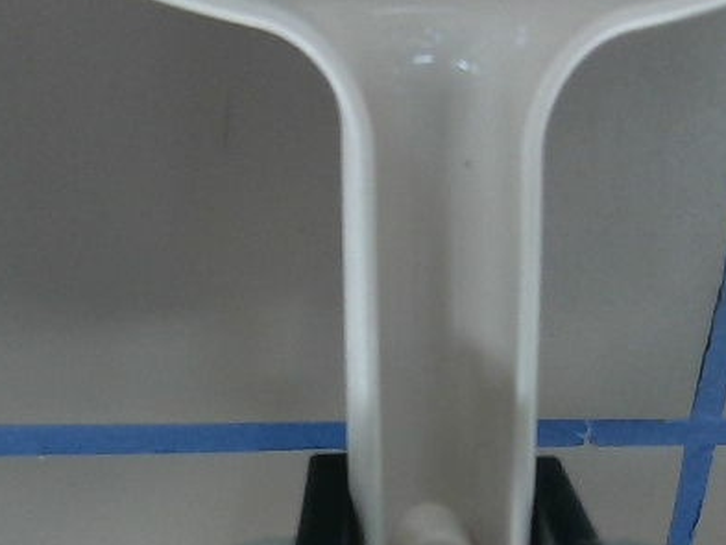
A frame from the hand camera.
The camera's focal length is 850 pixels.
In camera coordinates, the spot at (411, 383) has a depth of 15 centimetres.
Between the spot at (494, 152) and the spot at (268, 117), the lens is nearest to the spot at (494, 152).
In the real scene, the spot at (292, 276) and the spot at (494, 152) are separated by 11 centimetres, point to point.
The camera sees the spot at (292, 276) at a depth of 24 centimetres.
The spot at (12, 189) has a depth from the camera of 22 centimetres.
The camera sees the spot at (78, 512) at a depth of 25 centimetres.
